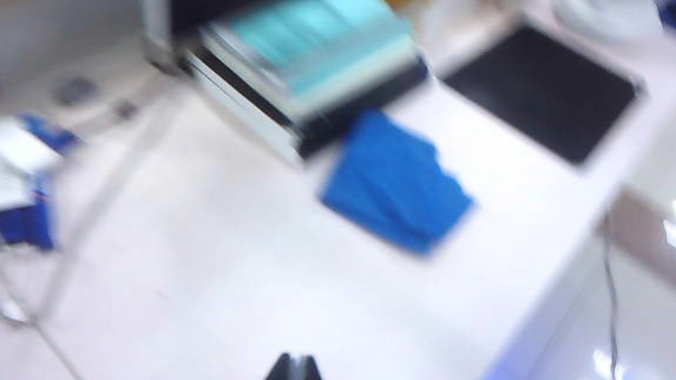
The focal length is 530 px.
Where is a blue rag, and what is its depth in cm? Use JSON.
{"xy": [389, 187], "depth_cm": 68.1}
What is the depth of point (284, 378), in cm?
8.9
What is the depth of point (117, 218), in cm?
59.7
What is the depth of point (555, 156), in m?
0.801
